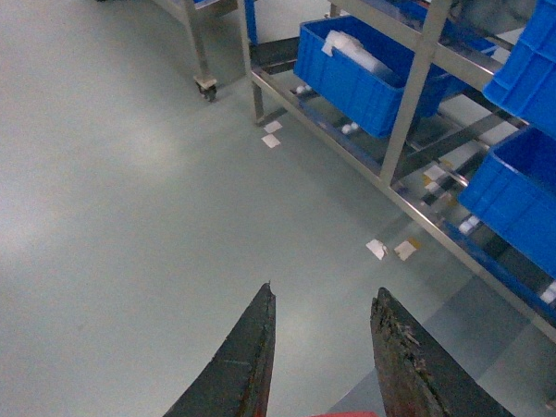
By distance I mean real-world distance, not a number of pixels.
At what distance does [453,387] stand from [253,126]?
58.36 inches

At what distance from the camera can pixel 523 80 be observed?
1.488ft

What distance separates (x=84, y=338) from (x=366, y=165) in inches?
36.06

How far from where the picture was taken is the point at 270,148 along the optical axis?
4.659ft

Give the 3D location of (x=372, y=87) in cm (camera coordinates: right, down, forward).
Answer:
(25.8, -33.2, 100.8)

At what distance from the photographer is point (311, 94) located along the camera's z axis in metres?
1.230

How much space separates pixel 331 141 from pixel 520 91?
641 mm

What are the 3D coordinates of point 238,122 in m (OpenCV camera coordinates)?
(-0.162, -0.348, 1.511)

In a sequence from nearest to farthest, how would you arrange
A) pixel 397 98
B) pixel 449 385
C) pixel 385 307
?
pixel 449 385, pixel 385 307, pixel 397 98

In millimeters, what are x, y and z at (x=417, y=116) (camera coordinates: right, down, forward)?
(313, -206, 822)

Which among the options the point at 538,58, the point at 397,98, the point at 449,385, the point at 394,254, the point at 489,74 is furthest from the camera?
the point at 394,254

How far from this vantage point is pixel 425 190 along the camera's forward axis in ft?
4.263

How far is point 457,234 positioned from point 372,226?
0.335 metres

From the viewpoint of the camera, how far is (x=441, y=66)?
0.666 metres

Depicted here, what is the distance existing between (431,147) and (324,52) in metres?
0.418

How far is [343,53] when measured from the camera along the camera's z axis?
1.045m

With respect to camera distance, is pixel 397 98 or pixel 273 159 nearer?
pixel 397 98

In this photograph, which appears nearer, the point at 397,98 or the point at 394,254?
the point at 397,98

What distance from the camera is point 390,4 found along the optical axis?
2.406ft

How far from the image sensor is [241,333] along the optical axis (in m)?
0.079

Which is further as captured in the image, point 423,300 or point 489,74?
point 423,300

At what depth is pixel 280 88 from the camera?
1224 mm

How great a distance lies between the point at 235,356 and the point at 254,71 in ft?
4.250
